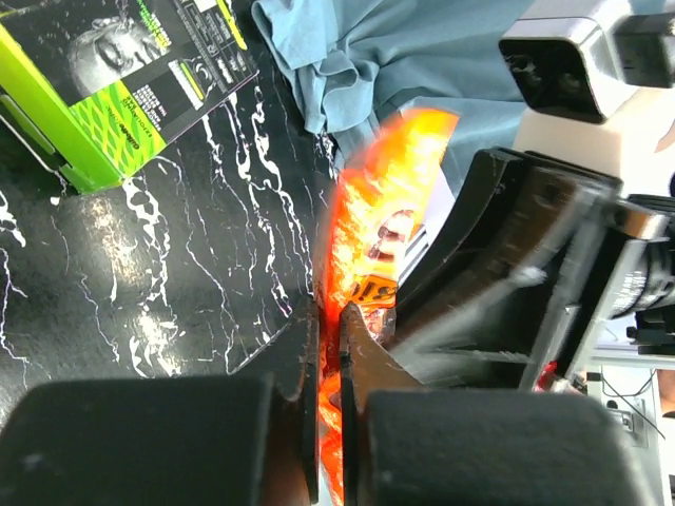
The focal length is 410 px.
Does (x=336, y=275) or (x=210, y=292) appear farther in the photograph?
(x=210, y=292)

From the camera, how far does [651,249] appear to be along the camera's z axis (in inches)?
7.17

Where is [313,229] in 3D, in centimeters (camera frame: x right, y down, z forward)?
(-3.3, -3.6, 53.3)

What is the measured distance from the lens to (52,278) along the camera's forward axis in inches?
10.53

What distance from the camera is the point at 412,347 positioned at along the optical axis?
0.160m

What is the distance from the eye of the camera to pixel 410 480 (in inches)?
1.45

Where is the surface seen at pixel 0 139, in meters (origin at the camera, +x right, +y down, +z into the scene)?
(-0.206, -0.071, 0.248)

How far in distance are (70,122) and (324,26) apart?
0.359 m

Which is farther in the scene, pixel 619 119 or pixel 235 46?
pixel 235 46

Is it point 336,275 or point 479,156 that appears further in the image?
point 479,156

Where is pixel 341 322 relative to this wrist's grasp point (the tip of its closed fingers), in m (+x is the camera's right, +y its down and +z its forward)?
(0.003, 0.001, -0.021)

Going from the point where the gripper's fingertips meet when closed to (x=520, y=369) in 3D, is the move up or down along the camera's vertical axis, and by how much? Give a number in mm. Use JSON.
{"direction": "down", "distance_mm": 27}

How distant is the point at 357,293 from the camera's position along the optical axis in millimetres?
136

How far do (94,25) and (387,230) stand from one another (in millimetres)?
239

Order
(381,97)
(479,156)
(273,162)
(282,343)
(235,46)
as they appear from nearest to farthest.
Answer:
(282,343)
(479,156)
(235,46)
(273,162)
(381,97)

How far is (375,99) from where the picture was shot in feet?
2.049

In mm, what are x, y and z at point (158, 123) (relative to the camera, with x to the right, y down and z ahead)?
(-124, -92, 281)

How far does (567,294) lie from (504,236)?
0.032 metres

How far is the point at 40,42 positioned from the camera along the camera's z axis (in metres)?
0.221

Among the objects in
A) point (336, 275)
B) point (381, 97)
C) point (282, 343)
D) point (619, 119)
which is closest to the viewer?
point (282, 343)

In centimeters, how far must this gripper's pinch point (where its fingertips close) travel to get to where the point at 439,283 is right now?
5.9

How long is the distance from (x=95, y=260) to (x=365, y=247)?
243mm

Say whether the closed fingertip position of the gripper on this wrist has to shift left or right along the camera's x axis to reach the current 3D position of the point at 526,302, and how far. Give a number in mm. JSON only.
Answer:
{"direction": "right", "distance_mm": 77}

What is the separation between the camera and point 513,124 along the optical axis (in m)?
0.534

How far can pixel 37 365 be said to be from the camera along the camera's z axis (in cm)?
25.7

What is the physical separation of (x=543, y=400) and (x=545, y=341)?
145mm
